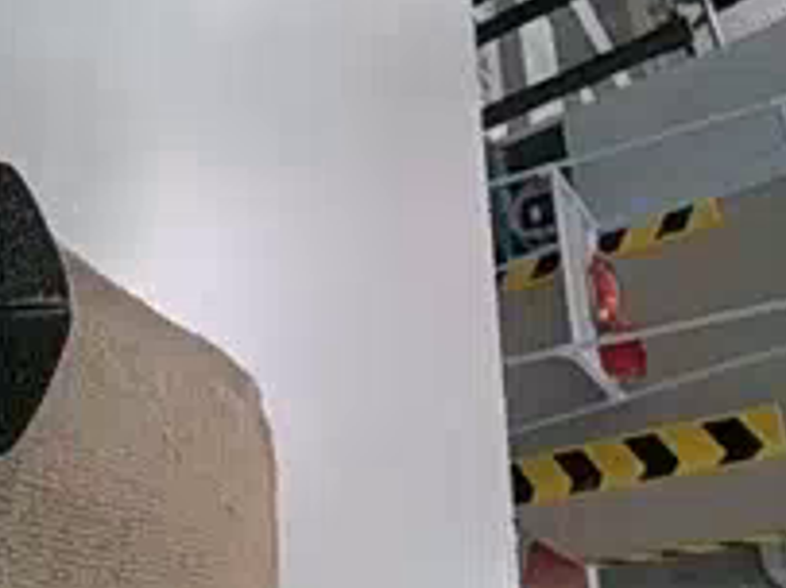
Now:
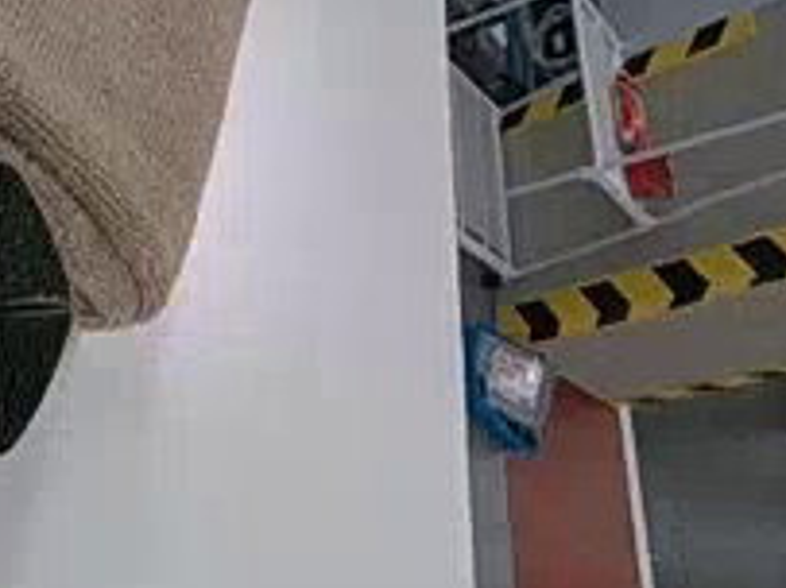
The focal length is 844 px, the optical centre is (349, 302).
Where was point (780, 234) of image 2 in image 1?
[748, 415]
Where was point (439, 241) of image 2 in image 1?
[506, 557]
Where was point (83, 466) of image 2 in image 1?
out of view
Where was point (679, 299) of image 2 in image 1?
[650, 473]
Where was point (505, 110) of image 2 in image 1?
hidden
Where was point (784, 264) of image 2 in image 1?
[752, 445]
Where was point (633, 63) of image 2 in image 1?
[606, 241]
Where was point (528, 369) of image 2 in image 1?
hidden
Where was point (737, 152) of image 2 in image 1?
[705, 334]
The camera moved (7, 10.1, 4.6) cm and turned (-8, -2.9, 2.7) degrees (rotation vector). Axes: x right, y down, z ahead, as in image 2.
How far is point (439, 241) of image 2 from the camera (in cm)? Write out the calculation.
In image 1: (506, 557)
Lens distortion: small
With the camera's turn undone = (506, 557) rotated by (8, 2.9, -2.7) degrees = (554, 426)
Shift in y = 426 − 241 = 185 px
Pixels from centre = 426 − 302 = 124 px
Depth = (focal length × move down − pixels from centre × move ahead) ÷ shift = (844 × 10.1 − 124 × 4.6) ÷ 185 = (8524.4 − 570.4) ÷ 185 = 7954 ÷ 185 = 43.0 cm
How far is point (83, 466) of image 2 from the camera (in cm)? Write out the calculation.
In image 1: out of view, so can't triangulate
Estimated depth ≈ 23.5 cm
